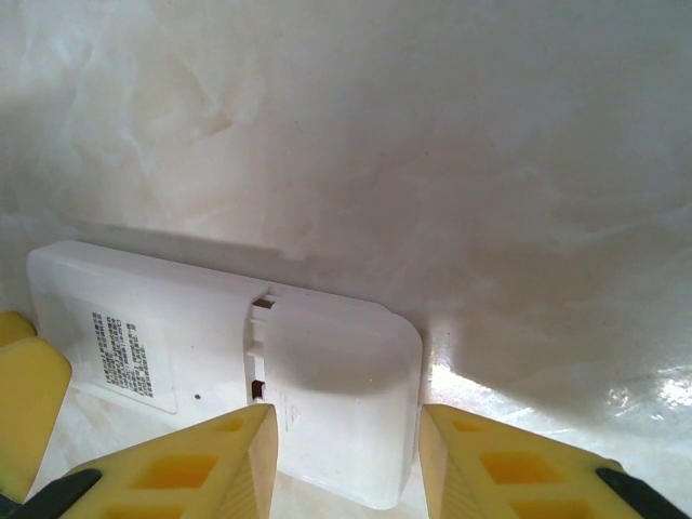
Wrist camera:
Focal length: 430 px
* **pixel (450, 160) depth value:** 4 in
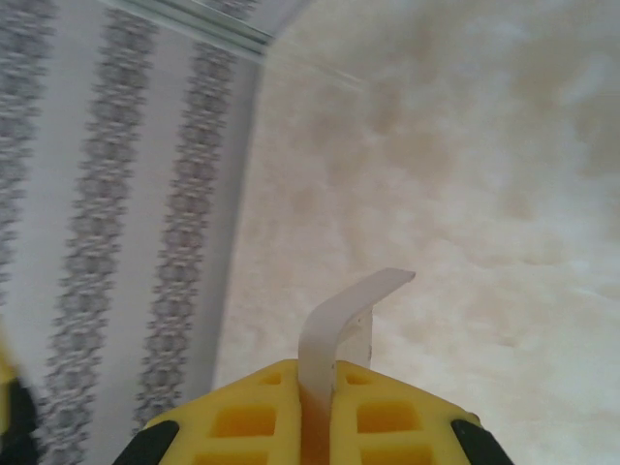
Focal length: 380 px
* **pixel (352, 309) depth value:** 4 in
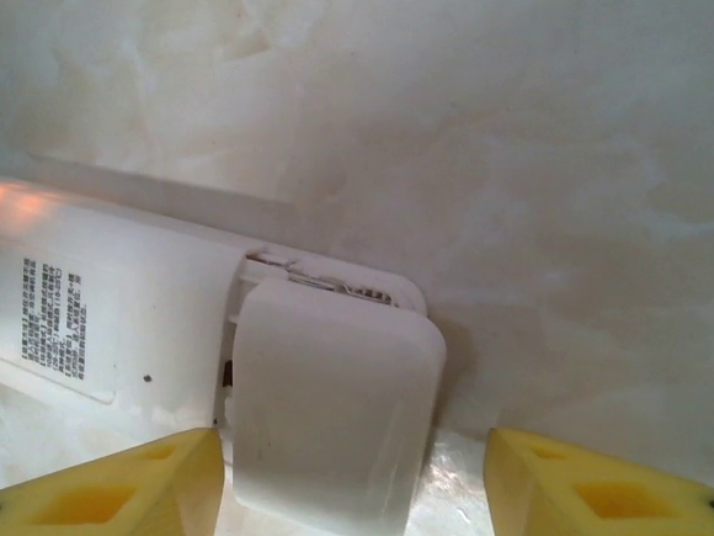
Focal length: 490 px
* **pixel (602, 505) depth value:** 3 in
